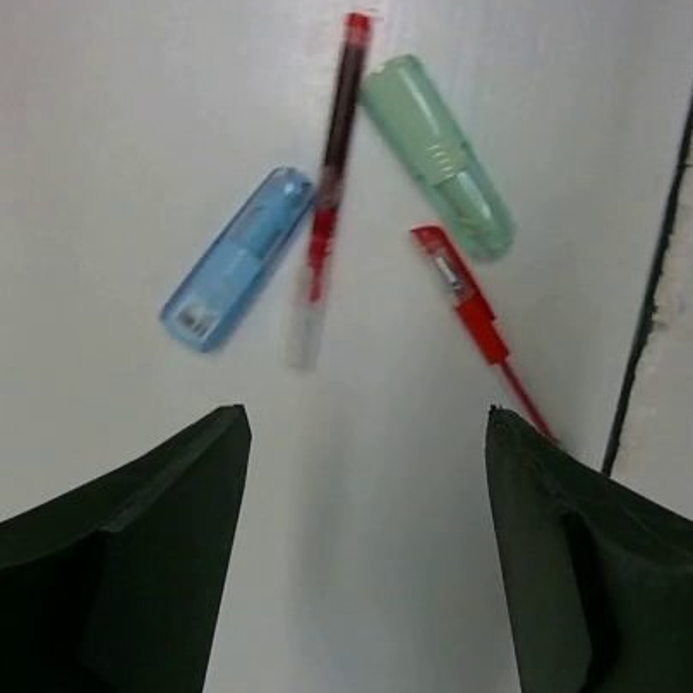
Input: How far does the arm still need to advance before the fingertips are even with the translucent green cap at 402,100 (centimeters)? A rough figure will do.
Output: Approx. 16 cm
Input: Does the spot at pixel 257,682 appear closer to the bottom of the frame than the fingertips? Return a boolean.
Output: True
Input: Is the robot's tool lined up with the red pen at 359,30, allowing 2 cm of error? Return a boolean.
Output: True
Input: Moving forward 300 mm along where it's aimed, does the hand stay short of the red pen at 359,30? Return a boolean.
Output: False
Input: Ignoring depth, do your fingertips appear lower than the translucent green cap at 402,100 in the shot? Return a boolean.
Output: True
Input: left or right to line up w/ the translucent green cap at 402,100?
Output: Right
